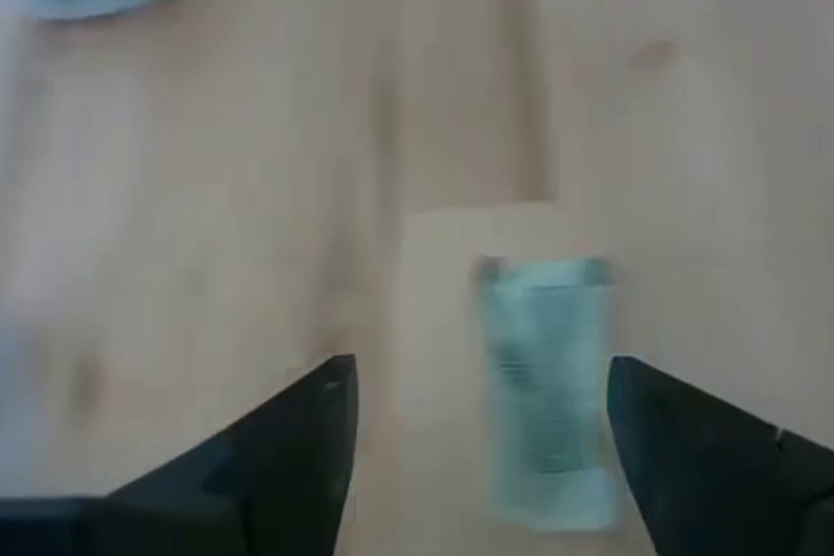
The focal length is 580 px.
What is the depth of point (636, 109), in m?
0.16
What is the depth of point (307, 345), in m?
0.15
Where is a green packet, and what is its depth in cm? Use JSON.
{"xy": [543, 299], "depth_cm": 14.1}
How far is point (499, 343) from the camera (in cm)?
13.9
